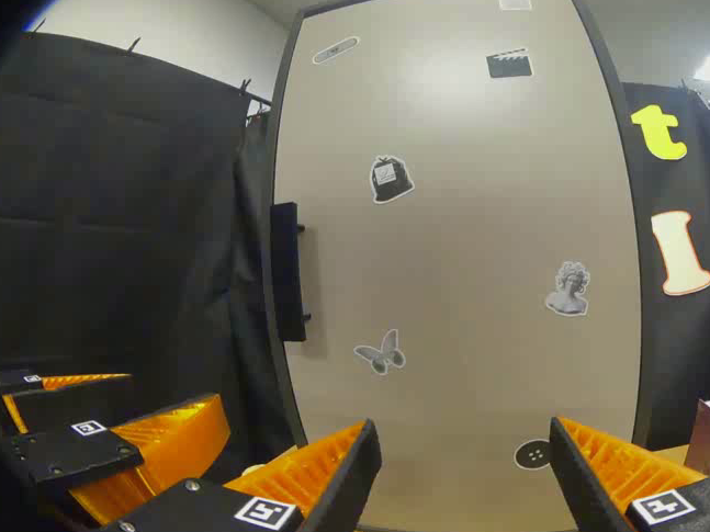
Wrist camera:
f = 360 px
The z-distance from the camera to the bust at (x=570, y=287) is ten inches.
The picture puts the spot at pixel (x=460, y=114) at a depth of twelve inches.
The depth of the butterfly at (x=382, y=355) is thirteen inches.
Between the spot at pixel (x=480, y=187) and the spot at pixel (x=338, y=316), the lens is nearest to the spot at pixel (x=480, y=187).
The distance from the camera to the spot at pixel (x=277, y=478) is four inches.
The butterfly at (x=382, y=355) lies at a distance from the bust at (x=570, y=287) of about seven inches.
